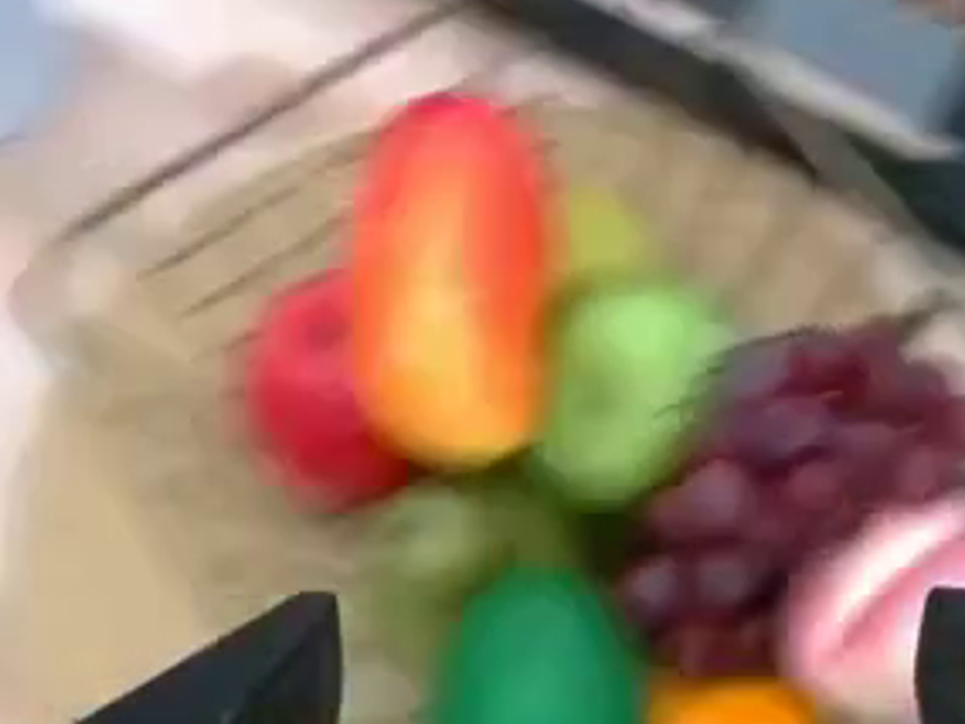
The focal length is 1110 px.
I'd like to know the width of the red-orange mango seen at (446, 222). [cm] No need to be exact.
Somewhere near 6cm.
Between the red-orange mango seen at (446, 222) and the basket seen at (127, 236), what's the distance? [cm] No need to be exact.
About 20cm apart.
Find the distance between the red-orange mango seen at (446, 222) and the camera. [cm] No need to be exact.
That's 32cm.
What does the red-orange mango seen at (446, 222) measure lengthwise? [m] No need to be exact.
About 0.11m, I think.
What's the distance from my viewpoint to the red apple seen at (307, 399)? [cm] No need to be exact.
The depth is 35cm.
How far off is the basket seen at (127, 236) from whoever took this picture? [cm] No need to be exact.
It's roughly 46cm from the lens.
